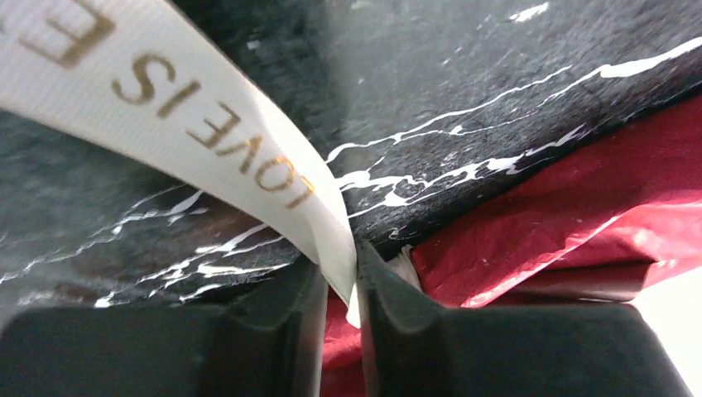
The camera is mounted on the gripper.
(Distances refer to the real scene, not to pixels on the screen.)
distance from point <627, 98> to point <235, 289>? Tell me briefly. Straight-line distance, point <627, 98> to point <235, 289>: 17.8cm.
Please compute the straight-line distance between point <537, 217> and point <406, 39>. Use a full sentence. The estimated distance from point <406, 39> to point <537, 217> is 10.5cm.
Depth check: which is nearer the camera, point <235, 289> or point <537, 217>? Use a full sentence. In this photo, of point <235, 289> and point <537, 217>, the one closer to the camera is point <537, 217>.
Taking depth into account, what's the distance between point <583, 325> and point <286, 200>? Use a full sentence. As the crow flies, point <583, 325> to point <286, 200> is 6.9cm.
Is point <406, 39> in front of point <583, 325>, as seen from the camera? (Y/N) N
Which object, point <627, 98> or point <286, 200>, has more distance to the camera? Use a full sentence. For point <627, 98> versus point <286, 200>, the deeper object is point <627, 98>.
